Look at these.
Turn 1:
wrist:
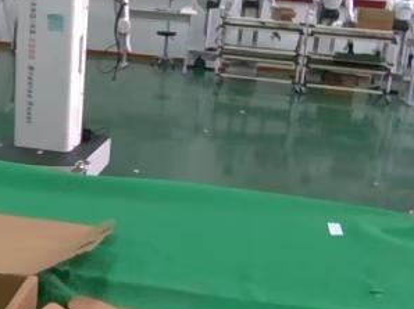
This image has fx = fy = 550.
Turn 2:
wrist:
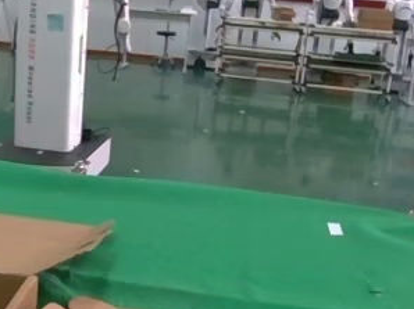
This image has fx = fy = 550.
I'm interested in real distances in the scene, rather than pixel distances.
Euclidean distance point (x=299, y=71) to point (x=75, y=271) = 6.1 m
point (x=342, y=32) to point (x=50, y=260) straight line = 6.3 m
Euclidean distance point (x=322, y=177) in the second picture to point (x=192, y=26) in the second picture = 3.7 m
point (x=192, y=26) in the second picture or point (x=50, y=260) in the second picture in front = Point (x=50, y=260) in the second picture
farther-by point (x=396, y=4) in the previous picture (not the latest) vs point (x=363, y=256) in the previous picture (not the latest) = 5.7 m
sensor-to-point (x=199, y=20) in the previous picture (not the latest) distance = 6.6 m
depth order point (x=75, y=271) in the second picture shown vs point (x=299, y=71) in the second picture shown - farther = Point (x=299, y=71) in the second picture shown
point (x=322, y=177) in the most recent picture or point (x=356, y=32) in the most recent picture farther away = Point (x=356, y=32) in the most recent picture
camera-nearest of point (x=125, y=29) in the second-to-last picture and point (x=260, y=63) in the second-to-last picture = Point (x=125, y=29) in the second-to-last picture
